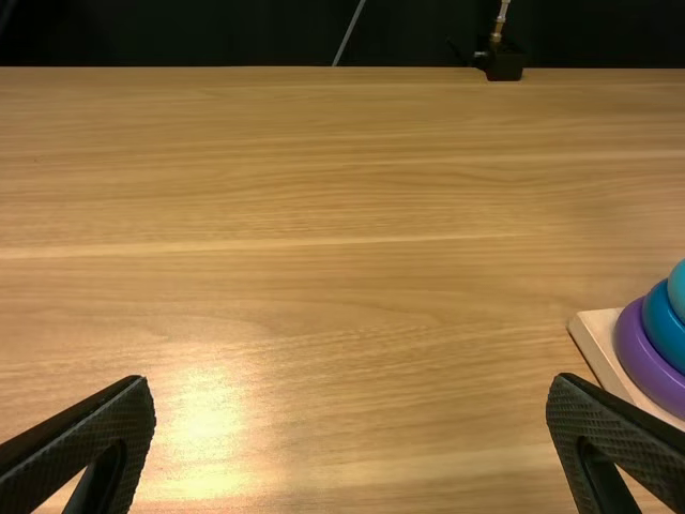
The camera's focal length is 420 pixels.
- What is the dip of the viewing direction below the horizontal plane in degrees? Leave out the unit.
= 44
